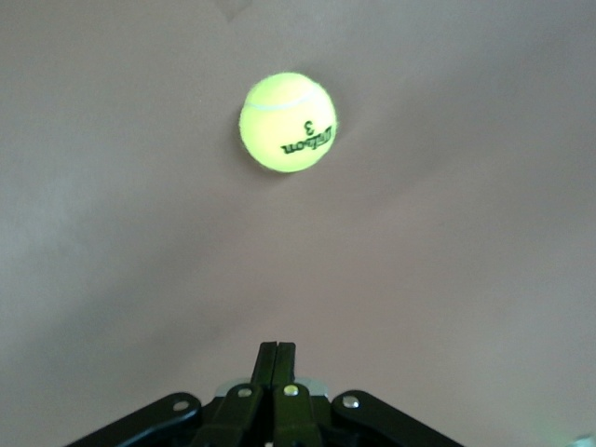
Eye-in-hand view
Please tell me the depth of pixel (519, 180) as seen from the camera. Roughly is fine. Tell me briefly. Close to 340 millimetres.
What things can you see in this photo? There is a tennis ball, the black gripper at the bottom edge, and a small pale object partly in view in the bottom right corner.
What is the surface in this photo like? It is a plain, greyish surface with soft shadows across it.
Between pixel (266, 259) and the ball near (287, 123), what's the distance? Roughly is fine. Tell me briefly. My estimate is 132 millimetres.
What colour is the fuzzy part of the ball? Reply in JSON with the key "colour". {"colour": "yellow-green"}
